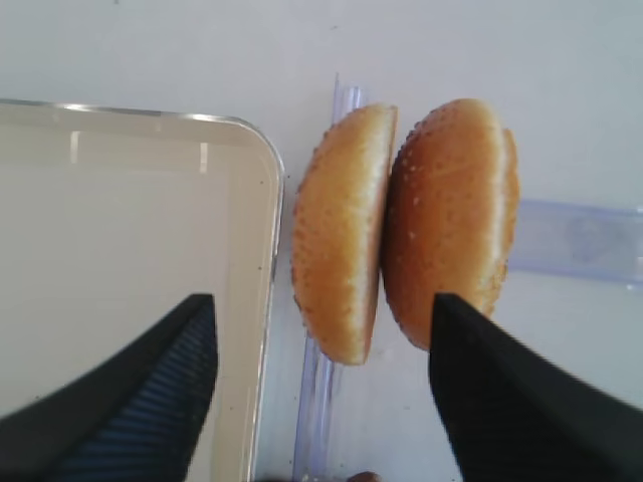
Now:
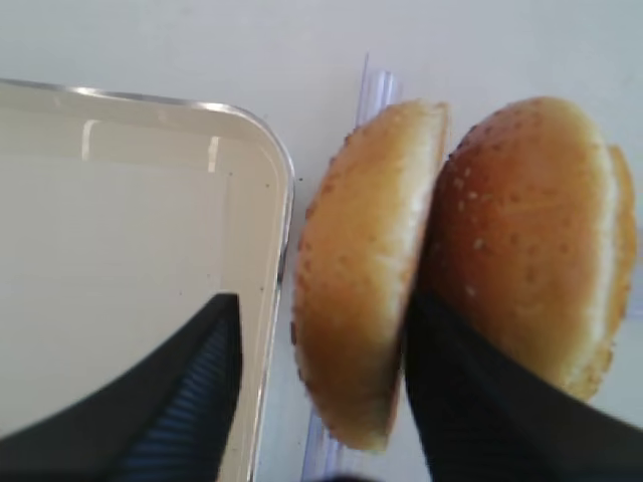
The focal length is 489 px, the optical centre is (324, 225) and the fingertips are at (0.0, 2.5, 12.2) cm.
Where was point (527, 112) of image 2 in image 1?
[450, 109]
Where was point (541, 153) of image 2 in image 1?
[456, 134]
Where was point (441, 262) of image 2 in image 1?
[394, 221]
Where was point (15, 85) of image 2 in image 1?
[12, 104]
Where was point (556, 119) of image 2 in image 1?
[466, 112]
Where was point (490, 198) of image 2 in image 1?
[424, 168]
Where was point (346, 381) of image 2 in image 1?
[332, 296]
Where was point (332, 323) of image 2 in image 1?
[322, 257]
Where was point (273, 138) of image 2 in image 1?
[265, 140]
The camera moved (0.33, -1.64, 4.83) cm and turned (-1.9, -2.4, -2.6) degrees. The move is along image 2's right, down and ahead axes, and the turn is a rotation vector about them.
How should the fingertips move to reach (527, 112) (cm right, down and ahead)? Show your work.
In image 1: (450, 109)
Lens distortion: small
Without the rotation = (450, 109) rotated by (1.9, 2.4, 2.6) degrees = (479, 97)
Shift in x = 479 - 527 = -48 px
Pixels from centre = 479 - 324 = 155 px
Depth = (focal length * move right - pixels from centre * move ahead) / shift = (489 * 0.33 - 155 * 4.83) / (-48) = (161.37 - 748.65) / (-48) = -587.28 / (-48) = 12.2 cm
Right of the camera = (x - centre x) * depth / focal length = (527 - 324) * 12.2 / 489 = 5.1 cm
Down from the camera = (y - centre y) * depth / focal length = (112 - 225) * 12.2 / 489 = -2.8 cm
Offset = (right, down, depth) - fingertips = (5.1, -2.8, 12.2) - (0.0, 2.5, 12.2) = (5.1, -5.3, 0.0) cm
Would the fingertips close on that exact spot? no
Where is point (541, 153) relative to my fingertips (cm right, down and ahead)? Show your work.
In image 1: (456, 134)
Lens distortion: small
Without the rotation = (456, 134) rotated by (1.9, 2.4, 2.6) degrees = (484, 123)
Shift in x = 484 - 541 = -57 px
Pixels from centre = 484 - 324 = 160 px
Depth = (focal length * move right - pixels from centre * move ahead) / shift = (489 * 0.33 - 160 * 4.83) / (-57) = (161.37 - 772.8) / (-57) = -611.43 / (-57) = 10.7 cm
Right of the camera = (x - centre x) * depth / focal length = (541 - 324) * 10.7 / 489 = 4.7 cm
Down from the camera = (y - centre y) * depth / focal length = (153 - 225) * 10.7 / 489 = -1.6 cm
Offset = (right, down, depth) - fingertips = (4.7, -1.6, 10.7) - (0.0, 2.5, 12.2) = (4.7, -4.1, -1.5) cm
Would the fingertips close on that exact spot? no
